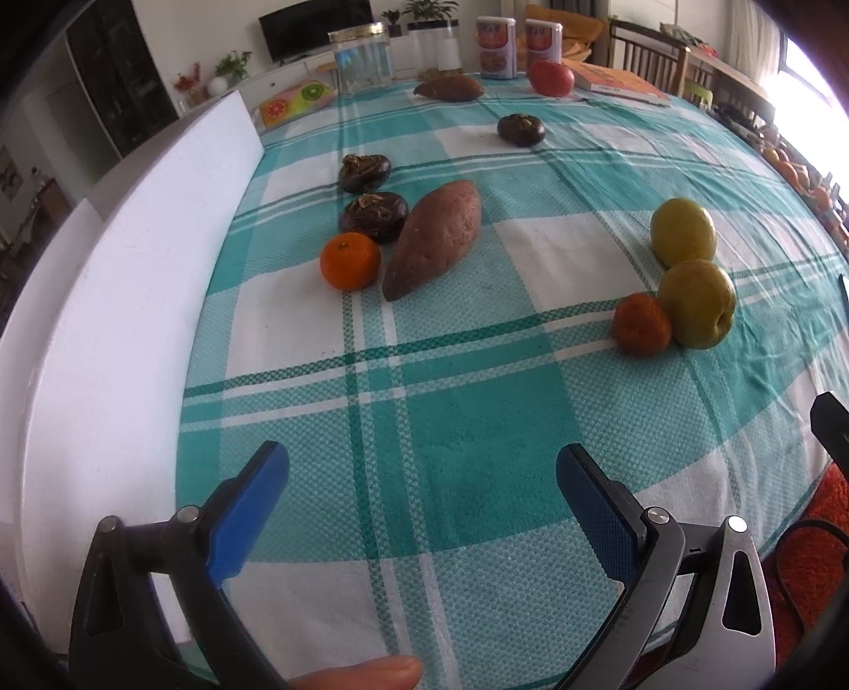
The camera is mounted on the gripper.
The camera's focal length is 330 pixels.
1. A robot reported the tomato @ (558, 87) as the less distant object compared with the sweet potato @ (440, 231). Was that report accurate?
No
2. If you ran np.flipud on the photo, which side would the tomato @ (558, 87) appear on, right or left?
Right
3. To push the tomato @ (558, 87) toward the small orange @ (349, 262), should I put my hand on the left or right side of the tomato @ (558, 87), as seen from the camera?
Right
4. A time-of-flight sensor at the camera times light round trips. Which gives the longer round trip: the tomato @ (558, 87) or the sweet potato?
The tomato
